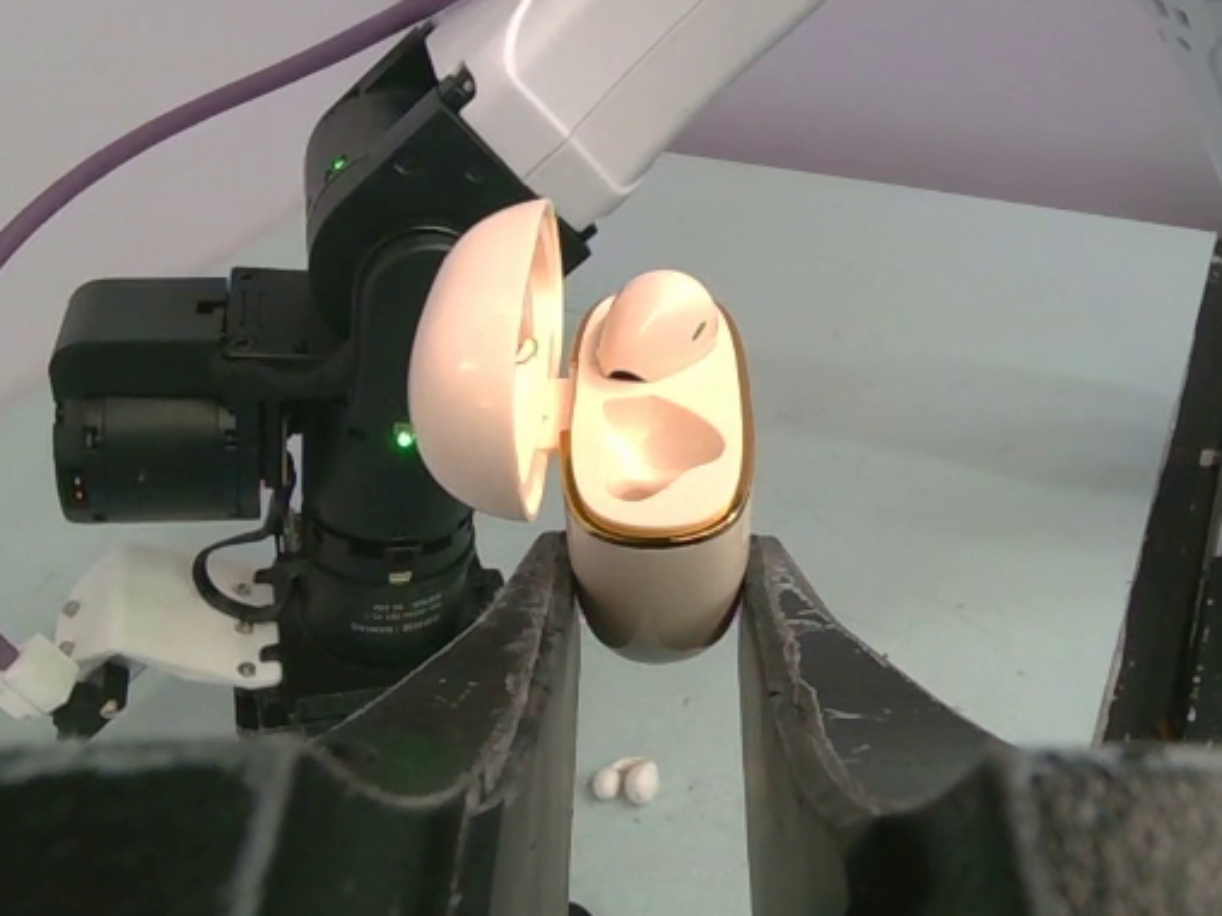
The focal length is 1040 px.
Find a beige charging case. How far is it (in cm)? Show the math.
Location: (647, 439)
Endpoints: (443, 262), (746, 556)
Size in pixels = sqrt((746 - 443)^2 + (556 - 262)^2) = 422 px
Real size: about 4.8 cm
Depth = focal length * real size / size in pixels = 1040 * 4.8 / 422 = 11.8 cm
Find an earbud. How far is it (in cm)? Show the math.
Location: (661, 324)
Endpoints: (603, 326), (719, 326)
Size in pixels = 719 - 603 = 116 px
Real size: about 1.5 cm
Depth = focal length * real size / size in pixels = 1040 * 1.5 / 116 = 13.4 cm
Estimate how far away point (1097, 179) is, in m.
0.802
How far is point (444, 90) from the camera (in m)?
0.254
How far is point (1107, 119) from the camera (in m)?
0.770
